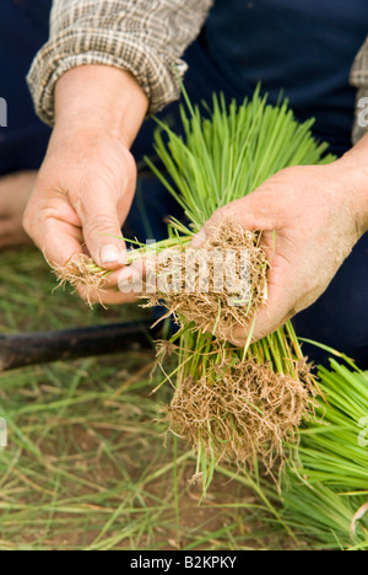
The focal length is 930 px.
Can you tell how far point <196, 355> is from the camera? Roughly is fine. The camera is 62 cm from point <196, 355>.
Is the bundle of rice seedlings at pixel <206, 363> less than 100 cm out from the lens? Yes.
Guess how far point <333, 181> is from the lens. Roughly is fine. Around 59 cm.
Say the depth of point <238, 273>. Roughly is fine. About 56 cm from the camera.
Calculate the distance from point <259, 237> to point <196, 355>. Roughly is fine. Straight line: 9 cm.
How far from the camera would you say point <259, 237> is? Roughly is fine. The depth is 58 cm.
